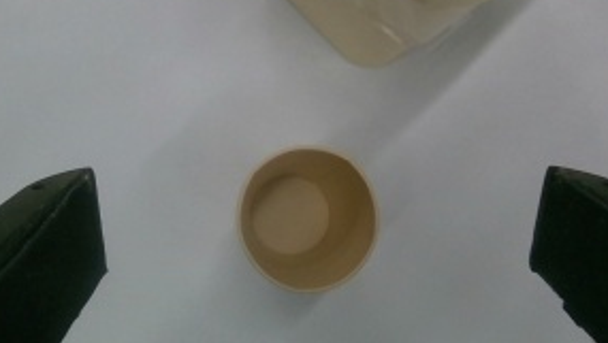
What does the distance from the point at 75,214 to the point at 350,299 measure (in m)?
0.261

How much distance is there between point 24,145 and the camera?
0.958 ft

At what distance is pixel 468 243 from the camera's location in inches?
13.09

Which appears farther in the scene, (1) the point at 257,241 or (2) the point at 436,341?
(2) the point at 436,341

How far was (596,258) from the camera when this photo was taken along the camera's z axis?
81 millimetres

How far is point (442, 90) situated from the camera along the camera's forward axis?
0.338m

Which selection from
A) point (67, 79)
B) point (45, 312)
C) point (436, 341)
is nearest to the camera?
point (45, 312)

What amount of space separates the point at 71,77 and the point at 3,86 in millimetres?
45

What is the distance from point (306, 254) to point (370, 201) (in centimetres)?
8.0

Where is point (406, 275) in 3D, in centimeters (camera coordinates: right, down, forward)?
(6.9, 7.1, 32.4)

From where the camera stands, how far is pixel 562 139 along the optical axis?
0.349 m

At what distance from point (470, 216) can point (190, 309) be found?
20.2cm

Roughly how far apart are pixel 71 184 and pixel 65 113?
0.252 meters

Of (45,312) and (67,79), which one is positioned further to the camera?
(67,79)

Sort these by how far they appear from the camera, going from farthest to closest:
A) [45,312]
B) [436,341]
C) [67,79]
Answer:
1. [436,341]
2. [67,79]
3. [45,312]

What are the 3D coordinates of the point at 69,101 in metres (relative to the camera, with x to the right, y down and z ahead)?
(-0.158, -0.047, 0.298)

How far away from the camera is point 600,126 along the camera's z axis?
35.4cm

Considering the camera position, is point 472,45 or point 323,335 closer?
point 323,335

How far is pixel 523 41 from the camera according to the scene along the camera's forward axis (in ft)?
1.151

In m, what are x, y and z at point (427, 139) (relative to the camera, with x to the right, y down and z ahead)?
(0.087, -0.023, 0.334)

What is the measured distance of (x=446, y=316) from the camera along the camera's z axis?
12.86 inches

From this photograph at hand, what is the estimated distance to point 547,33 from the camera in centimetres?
35.4
